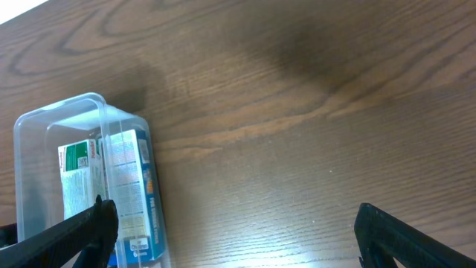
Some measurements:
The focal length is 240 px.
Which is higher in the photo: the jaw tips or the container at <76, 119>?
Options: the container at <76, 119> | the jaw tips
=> the container at <76, 119>
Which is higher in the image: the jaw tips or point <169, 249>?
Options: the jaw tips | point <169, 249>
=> the jaw tips
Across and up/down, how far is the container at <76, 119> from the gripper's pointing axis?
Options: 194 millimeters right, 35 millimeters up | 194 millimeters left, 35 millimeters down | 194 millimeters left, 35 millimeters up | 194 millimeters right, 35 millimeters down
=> 194 millimeters left, 35 millimeters down
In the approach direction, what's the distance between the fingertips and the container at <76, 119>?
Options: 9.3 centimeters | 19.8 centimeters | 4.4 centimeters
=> 19.8 centimeters
